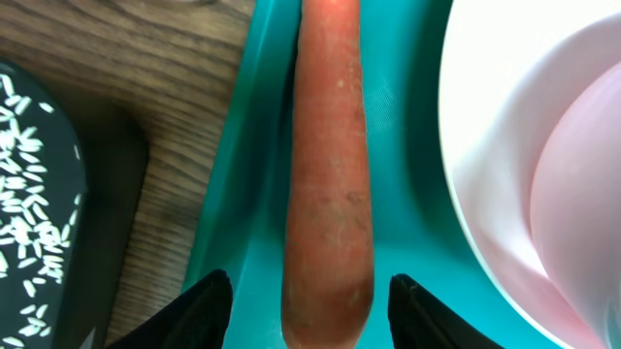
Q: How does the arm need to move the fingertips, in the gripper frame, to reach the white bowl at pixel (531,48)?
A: Right 2.7 inches, up 2.5 inches and forward 1.4 inches
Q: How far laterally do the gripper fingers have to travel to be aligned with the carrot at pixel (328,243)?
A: Right 0.2 inches
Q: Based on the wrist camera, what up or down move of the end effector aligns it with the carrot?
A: Up 0.8 inches
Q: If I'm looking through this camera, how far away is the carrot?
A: 3.1 inches
